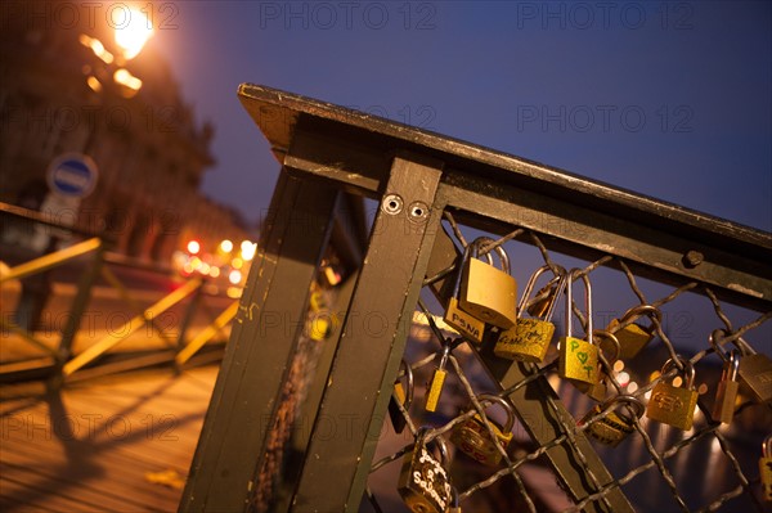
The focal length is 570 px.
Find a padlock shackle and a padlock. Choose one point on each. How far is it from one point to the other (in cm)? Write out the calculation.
Padlock shackle: at (571, 302), depth ≈ 47.4 cm
Padlock: at (578, 347), depth ≈ 45.6 cm
Difference in the image plane ≈ 3.4 cm
Depth difference = 47.4 - 45.6 = 1.8 cm
Total distance = √(difference in the image plane² + depth difference²) = √(3.4² + 1.8²) = 3.8 cm
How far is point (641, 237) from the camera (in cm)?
47.7
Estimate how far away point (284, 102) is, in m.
0.462
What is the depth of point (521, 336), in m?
0.459
